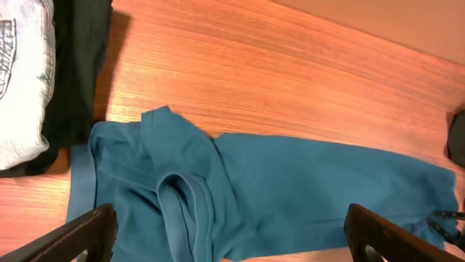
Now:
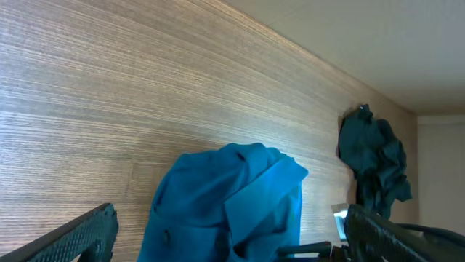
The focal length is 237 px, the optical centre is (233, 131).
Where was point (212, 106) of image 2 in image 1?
[301, 105]
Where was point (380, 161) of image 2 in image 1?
out of view
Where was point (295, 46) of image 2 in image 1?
[386, 43]
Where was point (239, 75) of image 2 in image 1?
[326, 76]
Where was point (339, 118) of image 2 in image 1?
[449, 114]
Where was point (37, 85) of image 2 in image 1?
[180, 94]
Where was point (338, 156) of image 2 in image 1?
[448, 156]
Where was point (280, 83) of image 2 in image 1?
[369, 81]
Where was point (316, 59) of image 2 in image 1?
[414, 52]
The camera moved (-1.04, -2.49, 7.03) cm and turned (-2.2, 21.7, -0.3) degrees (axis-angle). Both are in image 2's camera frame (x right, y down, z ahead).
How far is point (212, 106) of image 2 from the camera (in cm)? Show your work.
In image 1: (301, 105)
Lens distortion: small
Without the rotation = (301, 105) rotated by (2.2, -21.7, 0.3) degrees = (210, 97)
Disparity in y = 97 - 106 = -9 px, too small to triangulate
Estimated depth ≈ 36.8 cm
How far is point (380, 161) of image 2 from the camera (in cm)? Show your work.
In image 1: out of view, so can't triangulate
Estimated depth ≈ 57.3 cm
